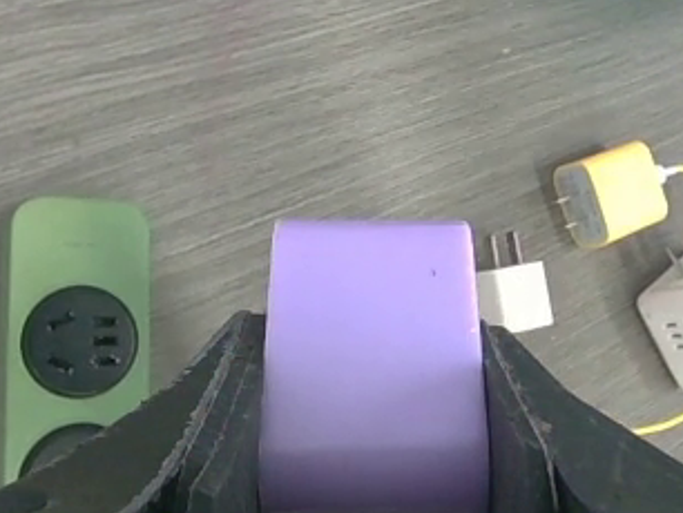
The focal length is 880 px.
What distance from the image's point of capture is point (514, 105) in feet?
1.372

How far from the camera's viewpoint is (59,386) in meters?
0.286

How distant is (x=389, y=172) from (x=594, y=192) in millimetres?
99

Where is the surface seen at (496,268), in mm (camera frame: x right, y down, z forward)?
(72, 6, 405)

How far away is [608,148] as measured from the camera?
44.3 centimetres

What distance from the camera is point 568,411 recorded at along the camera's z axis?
0.099 meters

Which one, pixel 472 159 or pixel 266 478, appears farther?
pixel 472 159

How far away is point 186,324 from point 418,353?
227mm

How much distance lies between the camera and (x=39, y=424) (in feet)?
0.933

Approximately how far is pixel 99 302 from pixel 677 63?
0.343 metres

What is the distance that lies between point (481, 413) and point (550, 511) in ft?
0.136

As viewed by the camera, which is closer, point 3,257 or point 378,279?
point 378,279

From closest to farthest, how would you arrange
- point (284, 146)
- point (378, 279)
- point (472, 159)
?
point (378, 279) → point (284, 146) → point (472, 159)

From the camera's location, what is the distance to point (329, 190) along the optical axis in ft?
1.215

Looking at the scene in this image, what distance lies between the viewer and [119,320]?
29.7 centimetres

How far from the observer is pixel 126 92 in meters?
0.336

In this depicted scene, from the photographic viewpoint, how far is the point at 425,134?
394 mm

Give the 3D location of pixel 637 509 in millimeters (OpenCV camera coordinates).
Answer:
(24, 20, 70)

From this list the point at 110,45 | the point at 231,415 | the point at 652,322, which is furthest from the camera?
the point at 652,322

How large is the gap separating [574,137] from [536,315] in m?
0.105

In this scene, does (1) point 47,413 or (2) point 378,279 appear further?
(1) point 47,413

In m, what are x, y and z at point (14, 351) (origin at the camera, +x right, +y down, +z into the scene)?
(-0.103, 0.030, 0.284)
